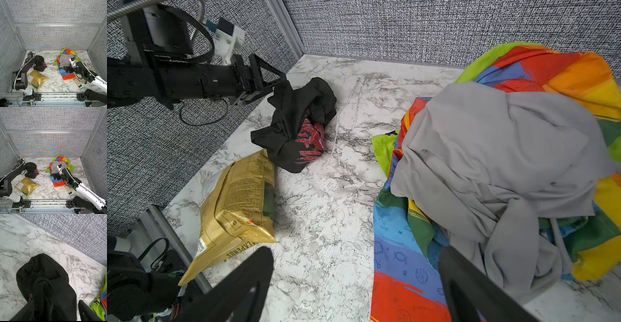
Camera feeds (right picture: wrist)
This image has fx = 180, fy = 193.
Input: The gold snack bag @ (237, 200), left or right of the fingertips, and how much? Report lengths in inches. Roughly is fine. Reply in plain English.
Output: Close to 9 inches to the left.
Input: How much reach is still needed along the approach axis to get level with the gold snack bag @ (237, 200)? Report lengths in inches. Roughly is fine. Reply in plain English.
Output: 8 inches from the fingertips.
